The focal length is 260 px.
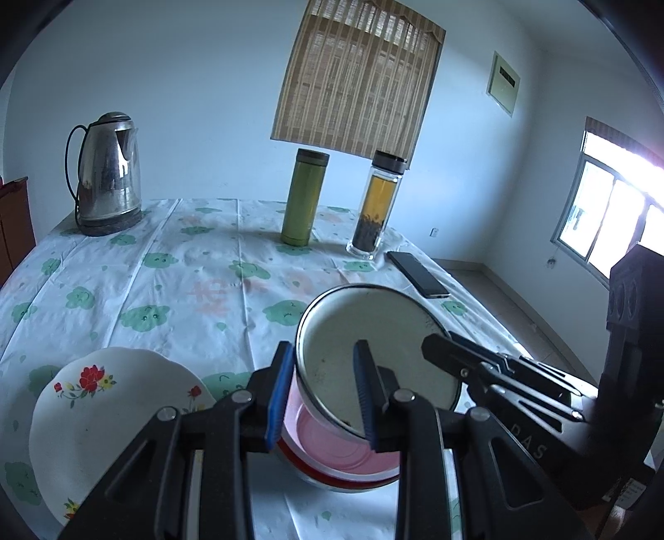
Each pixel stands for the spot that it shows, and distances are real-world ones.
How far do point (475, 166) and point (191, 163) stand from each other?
2.561m

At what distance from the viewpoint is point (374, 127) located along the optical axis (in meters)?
1.632

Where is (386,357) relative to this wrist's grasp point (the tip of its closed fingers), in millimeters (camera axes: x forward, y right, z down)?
(29, 42, 13)

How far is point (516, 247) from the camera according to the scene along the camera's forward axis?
2486 millimetres

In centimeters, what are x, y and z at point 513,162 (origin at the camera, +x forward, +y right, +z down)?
(214.7, 226.7, -145.7)

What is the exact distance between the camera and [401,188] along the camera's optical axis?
2.002 m

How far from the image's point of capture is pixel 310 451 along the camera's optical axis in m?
0.167

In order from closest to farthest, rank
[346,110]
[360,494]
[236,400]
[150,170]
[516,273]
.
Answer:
[236,400] < [360,494] < [150,170] < [346,110] < [516,273]

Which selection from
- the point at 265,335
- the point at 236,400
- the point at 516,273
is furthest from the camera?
the point at 516,273

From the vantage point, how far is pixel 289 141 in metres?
1.545

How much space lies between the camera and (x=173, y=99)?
105.2cm

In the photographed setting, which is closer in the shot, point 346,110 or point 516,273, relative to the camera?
point 346,110

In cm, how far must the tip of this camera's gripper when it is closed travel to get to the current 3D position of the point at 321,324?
2.3

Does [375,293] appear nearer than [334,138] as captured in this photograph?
Yes

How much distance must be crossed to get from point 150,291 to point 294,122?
5.363 feet

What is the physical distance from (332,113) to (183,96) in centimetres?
102.9

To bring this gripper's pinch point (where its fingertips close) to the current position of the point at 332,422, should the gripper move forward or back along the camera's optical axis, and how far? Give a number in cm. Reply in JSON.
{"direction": "back", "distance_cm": 3.0}

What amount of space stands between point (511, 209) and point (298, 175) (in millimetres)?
3297

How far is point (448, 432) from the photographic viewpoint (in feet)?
0.207

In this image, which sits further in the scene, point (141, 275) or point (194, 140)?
point (194, 140)

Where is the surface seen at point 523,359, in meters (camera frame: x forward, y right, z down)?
(0.130, 0.138, 0.053)

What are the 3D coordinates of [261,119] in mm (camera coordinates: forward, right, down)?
(1360, -406, -1064)

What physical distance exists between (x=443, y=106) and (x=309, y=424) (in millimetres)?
2425

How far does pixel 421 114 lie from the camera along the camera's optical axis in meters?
1.641

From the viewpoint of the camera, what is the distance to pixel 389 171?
0.418 meters

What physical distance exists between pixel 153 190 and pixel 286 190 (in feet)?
3.133

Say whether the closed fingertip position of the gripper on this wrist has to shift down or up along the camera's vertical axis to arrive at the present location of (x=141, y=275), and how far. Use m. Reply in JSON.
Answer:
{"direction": "up", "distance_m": 0.047}
